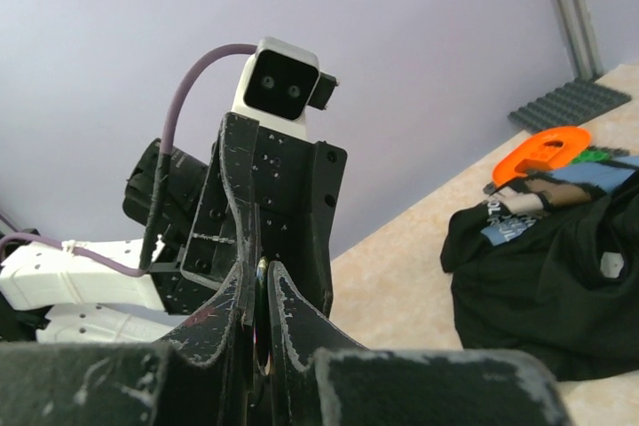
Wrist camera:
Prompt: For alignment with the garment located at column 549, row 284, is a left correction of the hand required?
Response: No.

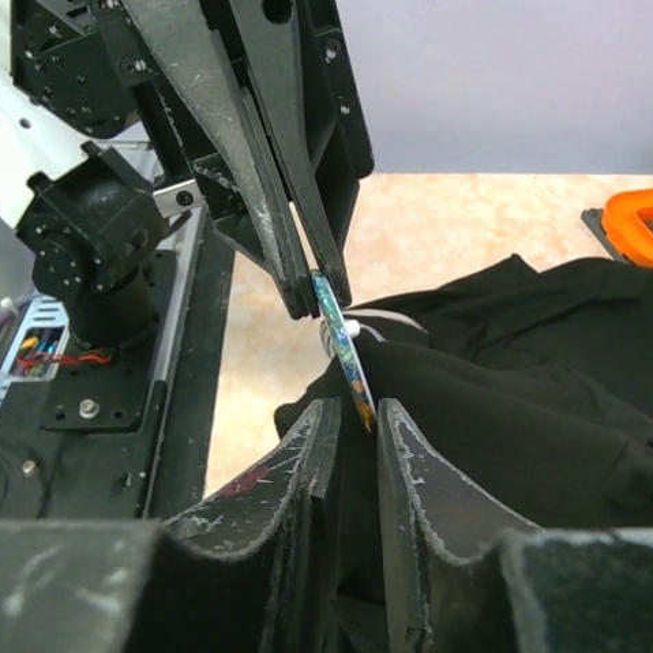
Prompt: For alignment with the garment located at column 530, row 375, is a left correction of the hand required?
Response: No.

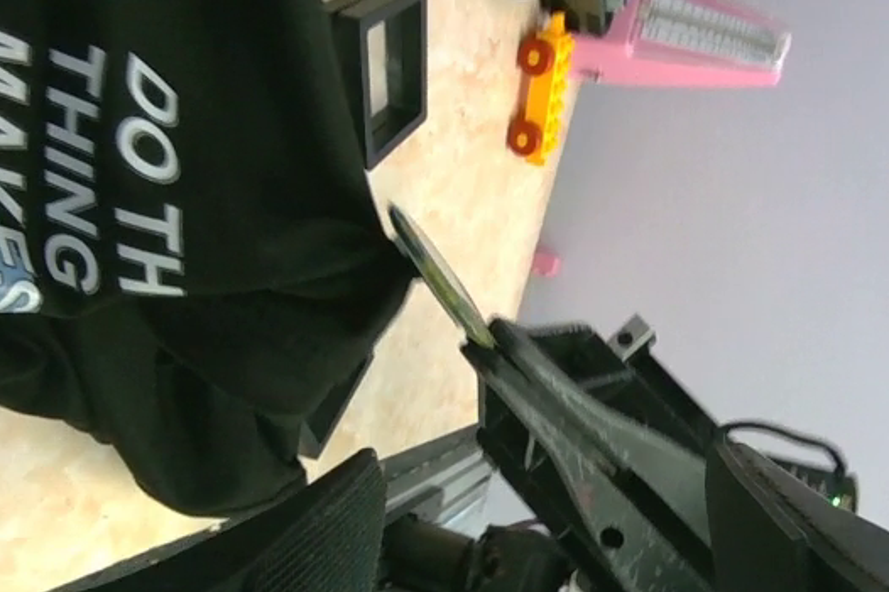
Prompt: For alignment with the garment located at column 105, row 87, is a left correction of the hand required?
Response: Yes.

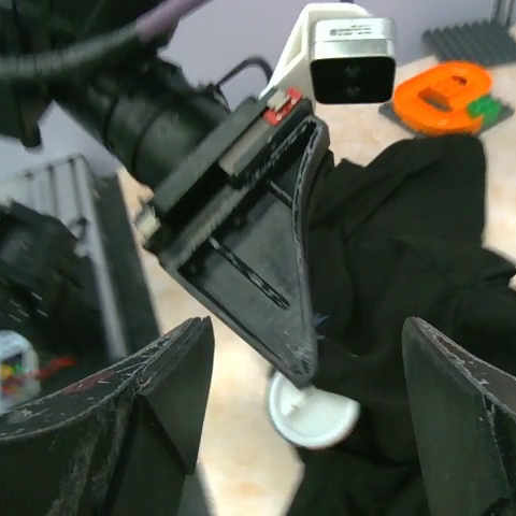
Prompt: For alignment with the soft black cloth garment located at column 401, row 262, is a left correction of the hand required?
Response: No.

